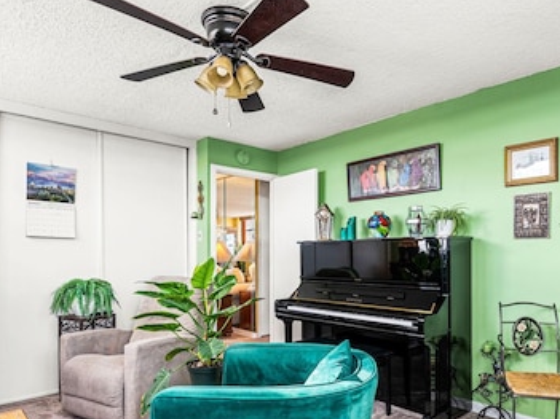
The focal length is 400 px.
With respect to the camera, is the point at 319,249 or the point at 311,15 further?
the point at 319,249

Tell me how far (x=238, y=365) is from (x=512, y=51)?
2.51 m

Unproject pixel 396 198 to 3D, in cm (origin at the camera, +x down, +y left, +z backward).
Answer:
(-9, -110, -366)

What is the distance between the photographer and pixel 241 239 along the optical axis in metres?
8.56

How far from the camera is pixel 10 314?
3.55 meters

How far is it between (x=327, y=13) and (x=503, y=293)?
2249 mm

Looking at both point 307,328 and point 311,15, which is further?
point 307,328

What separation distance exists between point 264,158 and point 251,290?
7.11ft

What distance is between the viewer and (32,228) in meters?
3.72

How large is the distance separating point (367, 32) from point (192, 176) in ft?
9.07

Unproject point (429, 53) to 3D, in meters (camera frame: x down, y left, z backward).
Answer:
(-0.98, -0.97, -2.60)

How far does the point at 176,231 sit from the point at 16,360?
1804mm

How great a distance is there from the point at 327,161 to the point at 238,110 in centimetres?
117

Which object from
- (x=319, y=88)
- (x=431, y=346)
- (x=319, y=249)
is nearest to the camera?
(x=431, y=346)

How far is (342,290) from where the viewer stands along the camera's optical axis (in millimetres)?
3407

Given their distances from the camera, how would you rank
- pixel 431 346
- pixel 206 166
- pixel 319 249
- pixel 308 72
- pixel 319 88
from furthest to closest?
pixel 206 166 → pixel 319 249 → pixel 319 88 → pixel 431 346 → pixel 308 72

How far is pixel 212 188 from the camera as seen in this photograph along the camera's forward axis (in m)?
4.47

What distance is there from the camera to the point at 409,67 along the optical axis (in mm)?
2800

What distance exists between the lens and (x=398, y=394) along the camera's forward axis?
3.02 m

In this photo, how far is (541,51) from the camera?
98.4 inches

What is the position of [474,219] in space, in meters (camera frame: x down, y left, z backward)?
(0.08, -1.56, -3.07)

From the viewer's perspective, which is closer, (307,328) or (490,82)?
(490,82)

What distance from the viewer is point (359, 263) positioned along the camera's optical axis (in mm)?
3382
